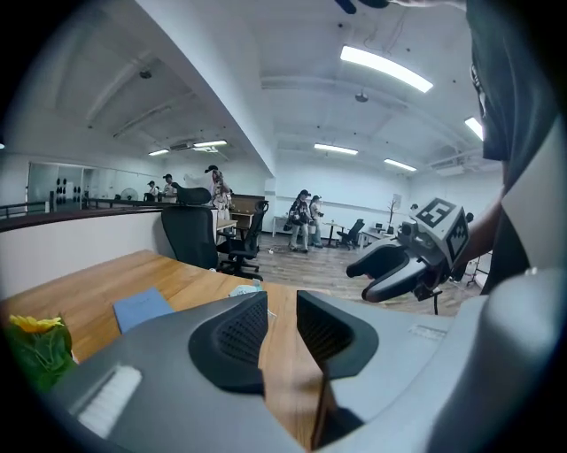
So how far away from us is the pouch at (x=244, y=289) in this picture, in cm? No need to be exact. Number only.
31
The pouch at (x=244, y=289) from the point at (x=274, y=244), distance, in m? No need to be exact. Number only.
3.41
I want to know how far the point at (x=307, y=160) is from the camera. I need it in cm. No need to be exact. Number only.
426
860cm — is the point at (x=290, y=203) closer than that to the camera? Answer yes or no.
Yes
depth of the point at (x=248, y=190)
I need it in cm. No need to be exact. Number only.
445
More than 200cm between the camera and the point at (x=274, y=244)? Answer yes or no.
Yes
